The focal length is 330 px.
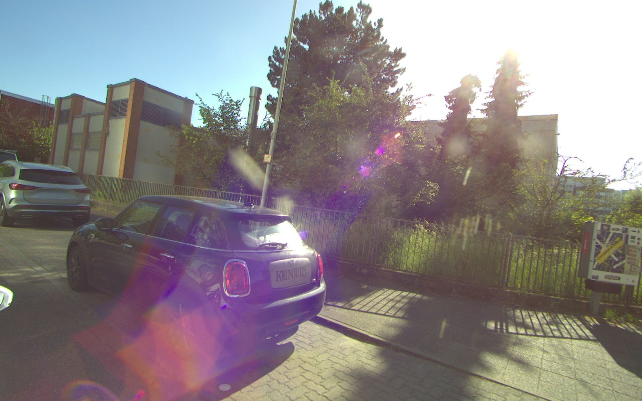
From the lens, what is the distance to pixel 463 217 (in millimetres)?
14613

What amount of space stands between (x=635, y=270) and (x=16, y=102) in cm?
5209

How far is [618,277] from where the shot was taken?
5.99 m

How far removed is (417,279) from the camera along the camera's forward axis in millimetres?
6637

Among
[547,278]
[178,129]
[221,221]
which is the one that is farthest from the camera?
[178,129]

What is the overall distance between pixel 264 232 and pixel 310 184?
6843mm

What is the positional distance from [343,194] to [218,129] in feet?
24.5

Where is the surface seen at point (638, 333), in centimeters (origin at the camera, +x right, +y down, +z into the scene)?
(513, 194, 535)

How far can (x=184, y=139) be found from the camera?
15.3 metres

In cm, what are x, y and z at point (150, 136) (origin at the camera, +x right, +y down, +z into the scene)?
(-913, -374, 1753)

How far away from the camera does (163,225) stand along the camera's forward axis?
3.70 metres

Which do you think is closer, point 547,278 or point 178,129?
point 547,278

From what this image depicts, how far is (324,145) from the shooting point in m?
11.9

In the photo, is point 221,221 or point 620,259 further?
point 620,259

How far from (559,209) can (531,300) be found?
6350 mm

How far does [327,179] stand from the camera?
10.3 metres

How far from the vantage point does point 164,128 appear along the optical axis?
1807 centimetres

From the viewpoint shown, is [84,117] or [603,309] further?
[84,117]

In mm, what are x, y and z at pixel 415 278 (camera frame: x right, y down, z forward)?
(1875, 1343, 6643)

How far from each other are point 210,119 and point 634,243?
1356 cm

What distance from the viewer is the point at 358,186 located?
9.45 metres

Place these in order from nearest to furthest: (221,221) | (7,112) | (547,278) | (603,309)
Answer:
(221,221)
(603,309)
(547,278)
(7,112)

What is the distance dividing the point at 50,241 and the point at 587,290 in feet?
37.2
